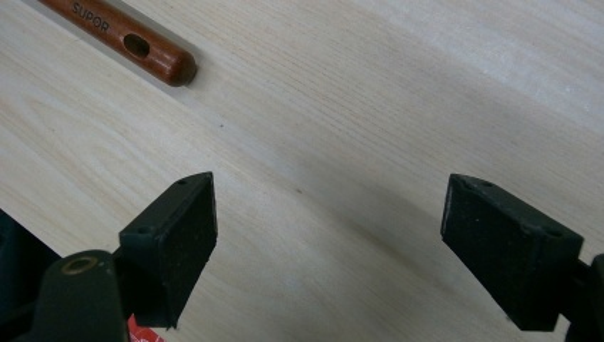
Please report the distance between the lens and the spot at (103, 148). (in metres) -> ~0.161 metres
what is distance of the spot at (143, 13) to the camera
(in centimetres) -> ~15.3 centimetres
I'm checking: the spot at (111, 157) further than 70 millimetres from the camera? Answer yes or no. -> yes
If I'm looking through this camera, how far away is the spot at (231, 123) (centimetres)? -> ~14.6 centimetres
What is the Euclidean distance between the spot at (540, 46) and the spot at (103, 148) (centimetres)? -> ~20.4 centimetres
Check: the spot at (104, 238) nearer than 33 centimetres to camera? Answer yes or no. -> yes
